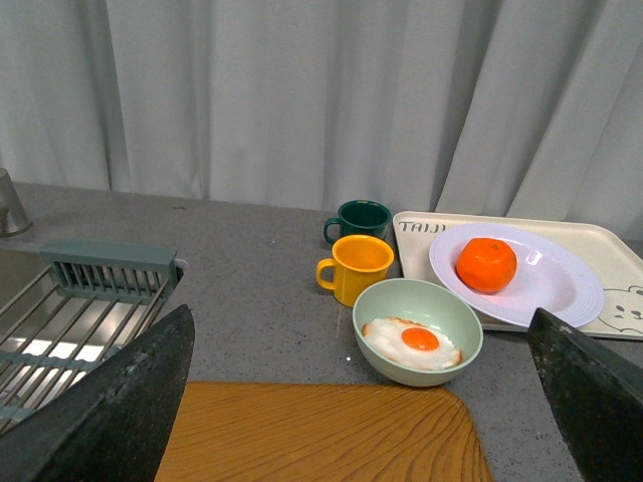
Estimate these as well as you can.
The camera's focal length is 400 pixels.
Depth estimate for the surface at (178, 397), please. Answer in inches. Somewhere near 3.6 in.
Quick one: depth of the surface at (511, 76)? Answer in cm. Maybe 55.3 cm.
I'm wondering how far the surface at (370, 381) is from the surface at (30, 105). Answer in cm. Around 68.8 cm, point to point.
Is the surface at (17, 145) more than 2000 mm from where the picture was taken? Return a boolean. False
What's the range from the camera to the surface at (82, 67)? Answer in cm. The surface at (82, 67) sits about 61.5 cm away.
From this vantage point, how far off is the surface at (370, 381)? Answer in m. Looks like 0.405 m.
